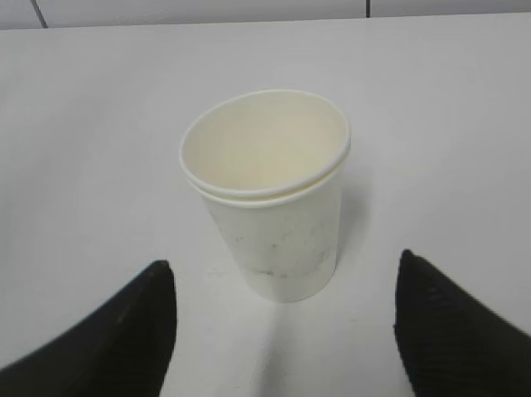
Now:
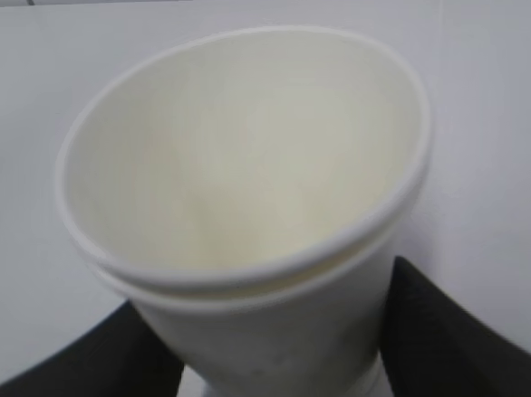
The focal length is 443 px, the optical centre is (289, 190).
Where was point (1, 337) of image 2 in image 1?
[106, 236]
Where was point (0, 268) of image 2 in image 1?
[92, 204]
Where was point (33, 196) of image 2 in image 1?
[99, 165]
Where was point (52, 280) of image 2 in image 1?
[128, 208]
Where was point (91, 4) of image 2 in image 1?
[98, 27]
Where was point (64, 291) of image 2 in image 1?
[137, 212]
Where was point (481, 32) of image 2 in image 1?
[388, 49]
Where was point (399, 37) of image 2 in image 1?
[334, 53]
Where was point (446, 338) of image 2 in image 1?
on the gripper
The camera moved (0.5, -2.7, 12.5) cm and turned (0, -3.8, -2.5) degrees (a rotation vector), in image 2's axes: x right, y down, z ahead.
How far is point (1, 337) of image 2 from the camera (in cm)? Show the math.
Match in image 1: (106, 236)
Lens distortion: small
With the camera's turn undone = (106, 236) rotated by (0, 3.8, 2.5) degrees = (138, 228)
Disparity in x = 138 − 1 = 137 px
Pixels from centre = 138 − 289 = -151 px
Depth = (focal length × move right − pixels from centre × move ahead) ÷ disparity = (443 × 0.5 − (-151) × 12.5) ÷ 137 = (221.5 − (-1887.5)) ÷ 137 = 2109 ÷ 137 = 15.4 cm
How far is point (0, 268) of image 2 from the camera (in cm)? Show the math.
Match in image 1: (92, 204)
Lens distortion: small
With the camera's turn undone = (92, 204) rotated by (0, 3.8, 2.5) degrees = (126, 196)
Disparity in x = 126 − 0 = 126 px
Pixels from centre = 126 − 289 = -163 px
Depth = (focal length × move right − pixels from centre × move ahead) ÷ disparity = (443 × 0.5 − (-163) × 12.5) ÷ 126 = (221.5 − (-2037.5)) ÷ 126 = 2259 ÷ 126 = 17.9 cm
